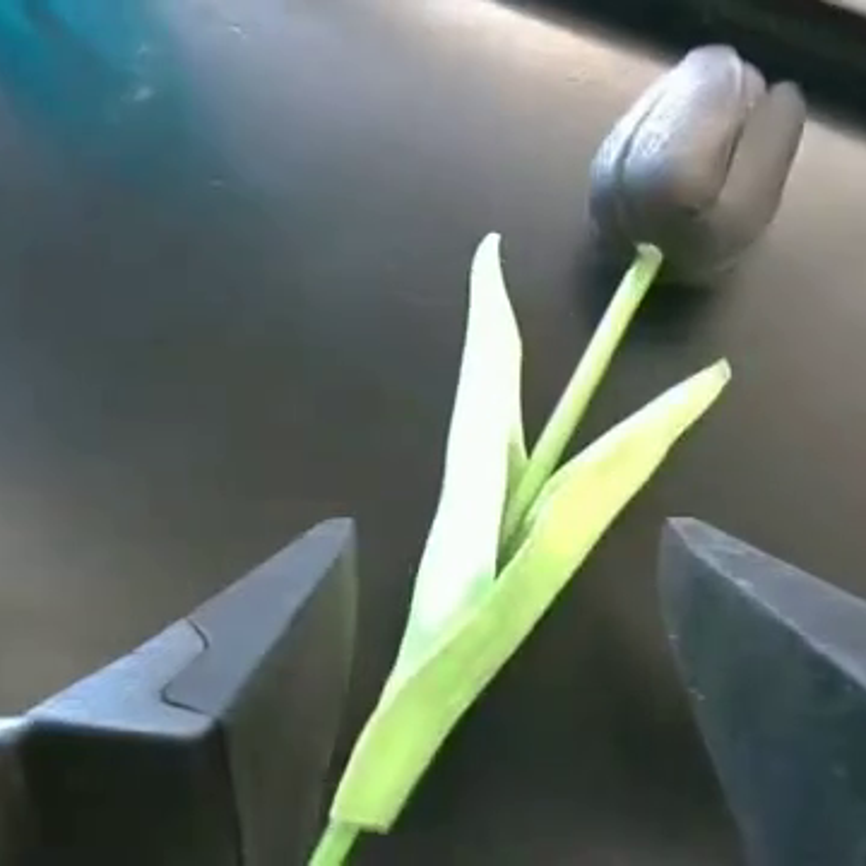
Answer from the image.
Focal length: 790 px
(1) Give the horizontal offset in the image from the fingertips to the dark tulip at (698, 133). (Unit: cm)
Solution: right: 3.3
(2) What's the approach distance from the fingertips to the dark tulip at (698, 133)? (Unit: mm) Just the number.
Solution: 52
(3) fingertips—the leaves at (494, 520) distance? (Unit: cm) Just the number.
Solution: 2.6
